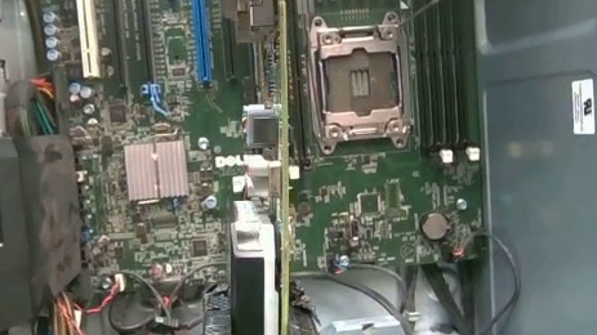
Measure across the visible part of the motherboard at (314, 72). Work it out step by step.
True span ≈ 31.1 cm
Edge pixels: (58, 111), (472, 49)
Span in the image = √((472 - 58)² + (111 - 49)²) = 419 px
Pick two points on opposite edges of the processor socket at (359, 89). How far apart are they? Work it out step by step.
True span ≈ 8.4 cm
Edge pixels: (356, 27), (363, 139)
Span in the image = √((363 - 356)² + (139 - 27)²) = 112 px
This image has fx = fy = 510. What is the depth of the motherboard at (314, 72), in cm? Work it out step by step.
Distance = focal length · true span / span in the image = 510 · 31.1 / 419 = 37.9 cm
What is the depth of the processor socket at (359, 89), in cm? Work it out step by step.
Distance = focal length · true span / span in the image = 510 · 8.4 / 112 = 38.2 cm
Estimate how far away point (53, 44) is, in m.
0.367
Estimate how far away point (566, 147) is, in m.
0.294
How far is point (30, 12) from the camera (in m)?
0.363
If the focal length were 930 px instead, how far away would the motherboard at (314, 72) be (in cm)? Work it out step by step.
Distance = focal length · true span / span in the image = 930 · 31.1 / 419 = 69.0 cm
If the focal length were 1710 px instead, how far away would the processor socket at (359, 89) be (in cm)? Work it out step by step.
Distance = focal length · true span / span in the image = 1710 · 8.4 / 112 = 128.2 cm
